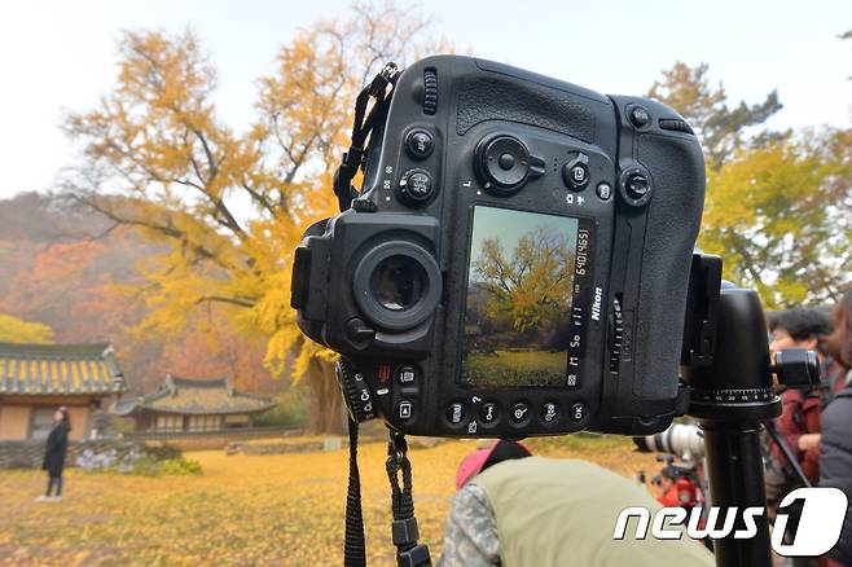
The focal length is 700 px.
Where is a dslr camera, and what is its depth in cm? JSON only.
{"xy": [509, 258], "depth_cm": 26.0}
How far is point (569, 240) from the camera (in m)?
0.266
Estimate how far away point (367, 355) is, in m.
0.246
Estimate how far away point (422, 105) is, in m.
0.261
